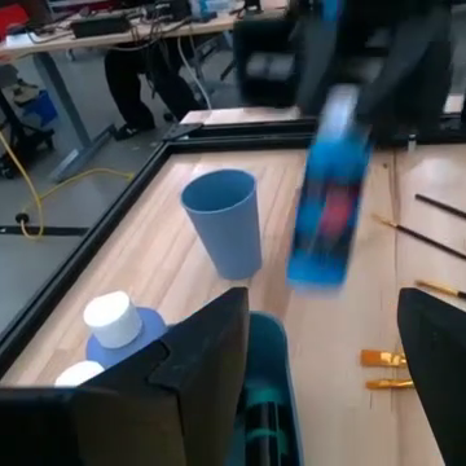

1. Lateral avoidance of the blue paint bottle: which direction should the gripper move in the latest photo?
left
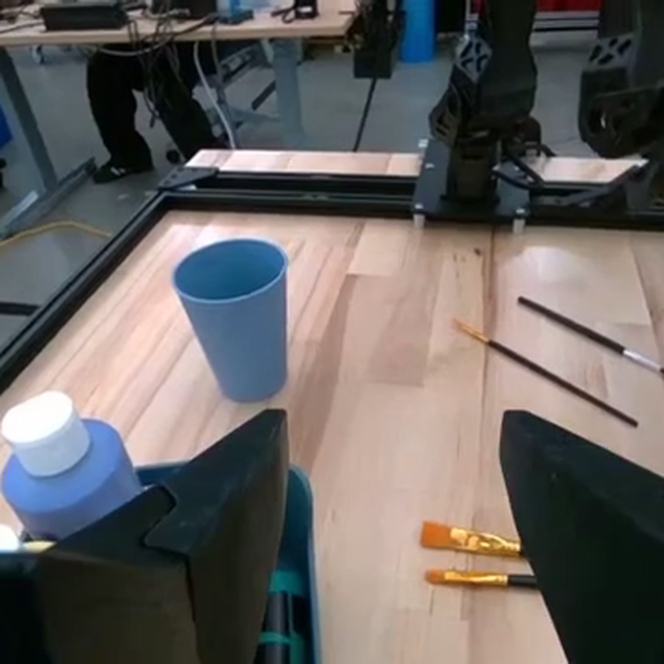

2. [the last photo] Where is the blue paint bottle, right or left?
left
